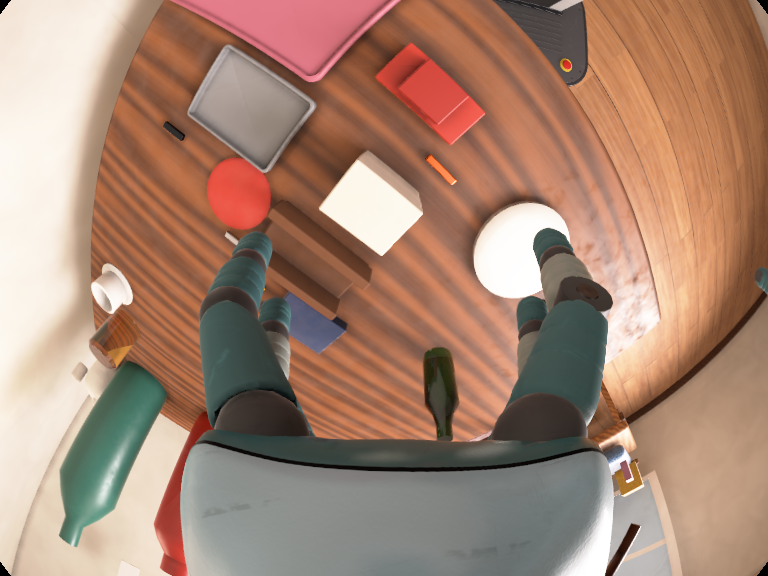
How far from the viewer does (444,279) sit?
1.451ft

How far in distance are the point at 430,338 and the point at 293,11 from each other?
564mm

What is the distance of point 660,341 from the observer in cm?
155.6

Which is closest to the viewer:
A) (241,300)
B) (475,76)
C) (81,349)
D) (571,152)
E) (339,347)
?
(241,300)

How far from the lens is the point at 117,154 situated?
32.1cm

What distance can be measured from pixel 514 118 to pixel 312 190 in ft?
0.957

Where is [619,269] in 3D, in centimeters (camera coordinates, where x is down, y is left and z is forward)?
(-3.5, -44.2, 40.4)

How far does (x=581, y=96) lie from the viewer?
0.797 m

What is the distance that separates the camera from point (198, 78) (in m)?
0.269

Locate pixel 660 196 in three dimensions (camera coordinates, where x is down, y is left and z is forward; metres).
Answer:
(-0.498, -1.504, 0.963)

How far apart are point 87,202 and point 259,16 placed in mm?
903

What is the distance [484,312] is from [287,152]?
0.405 m

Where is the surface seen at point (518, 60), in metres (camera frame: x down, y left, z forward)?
(-0.288, -0.170, 0.249)

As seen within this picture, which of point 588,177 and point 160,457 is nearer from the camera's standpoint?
point 588,177

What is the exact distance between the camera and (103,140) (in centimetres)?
46.5

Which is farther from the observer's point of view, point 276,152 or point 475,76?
point 276,152

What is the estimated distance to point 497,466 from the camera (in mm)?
30

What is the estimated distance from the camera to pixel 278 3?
0.693 ft

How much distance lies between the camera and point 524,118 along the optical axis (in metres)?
0.294

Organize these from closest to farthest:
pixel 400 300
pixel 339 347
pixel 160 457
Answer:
pixel 400 300, pixel 339 347, pixel 160 457

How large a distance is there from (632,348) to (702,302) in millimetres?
880

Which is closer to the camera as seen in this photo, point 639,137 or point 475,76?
point 475,76

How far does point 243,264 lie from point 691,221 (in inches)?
87.11
